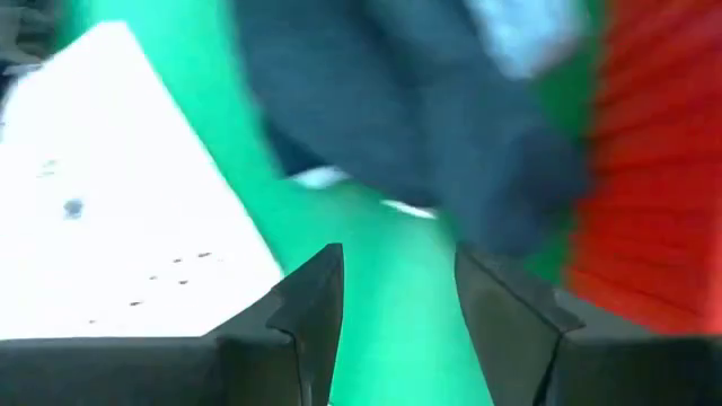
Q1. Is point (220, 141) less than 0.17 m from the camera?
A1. No

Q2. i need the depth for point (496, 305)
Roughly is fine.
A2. Point (496, 305) sits about 0.08 m away.

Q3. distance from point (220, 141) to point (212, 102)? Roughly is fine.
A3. roughly 0.04 m

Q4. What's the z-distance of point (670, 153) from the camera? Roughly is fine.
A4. About 0.22 m.

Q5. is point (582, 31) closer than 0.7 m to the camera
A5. Yes

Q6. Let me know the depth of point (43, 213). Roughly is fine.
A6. About 0.38 m.

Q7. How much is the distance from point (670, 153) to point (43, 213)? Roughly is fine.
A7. Approximately 0.54 m.

